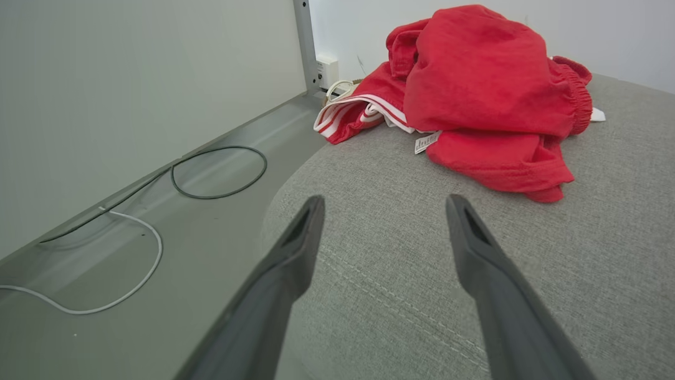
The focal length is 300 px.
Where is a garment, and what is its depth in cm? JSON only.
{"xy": [469, 82], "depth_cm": 23.9}
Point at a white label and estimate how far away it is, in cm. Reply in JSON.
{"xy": [421, 145], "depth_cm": 28.3}
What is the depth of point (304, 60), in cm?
87.0
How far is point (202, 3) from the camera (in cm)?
59.2
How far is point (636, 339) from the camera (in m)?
0.154
